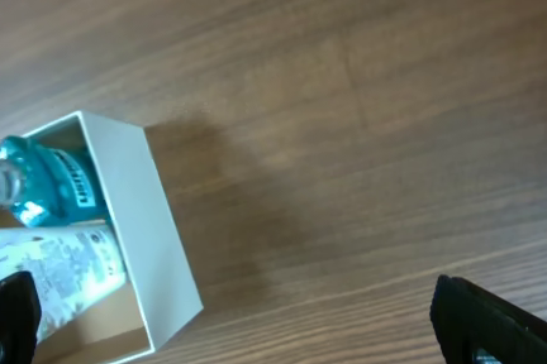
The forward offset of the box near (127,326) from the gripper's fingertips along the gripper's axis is 21.2 cm.
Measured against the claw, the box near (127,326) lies left.
